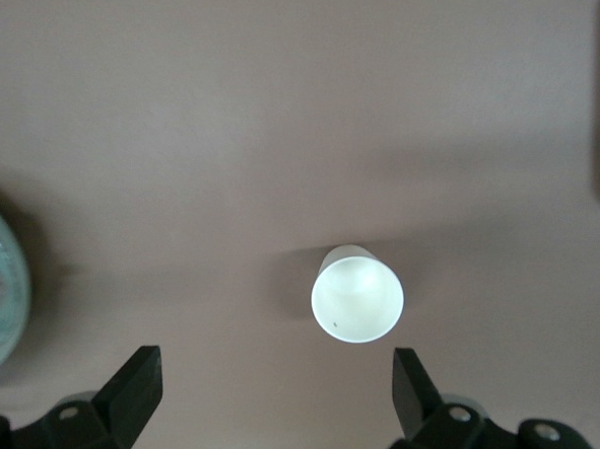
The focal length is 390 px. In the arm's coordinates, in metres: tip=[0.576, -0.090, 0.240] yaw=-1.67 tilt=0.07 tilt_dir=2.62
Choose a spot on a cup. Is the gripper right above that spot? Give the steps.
Cup: pixel (357, 296)
Going straight down, the gripper lands at: (299, 242)
Gap right in the picture ≈ 0.061 m
Gap up in the picture ≈ -0.055 m
Picture right, in the arm's axes = (cos(yaw), sin(yaw)) = (cos(-1.67), sin(-1.67)) = (-0.099, -0.995)
Picture up, in the arm's axes = (-sin(yaw), cos(yaw)) = (0.995, -0.099)
Move = gap right * picture right + gap up * picture up = 0.061 * (-0.099, -0.995) + (-0.055) * (0.995, -0.099) = (-0.061, -0.055) m
Target = tip + move = (0.576, -0.090) + (-0.061, -0.055) = (0.515, -0.145) m
Distance to move = sqrt((-0.061)^2 + (-0.055)^2) = 0.082 m
Lined up (within 0.02 m)? 0.082 >= 0.02, so no
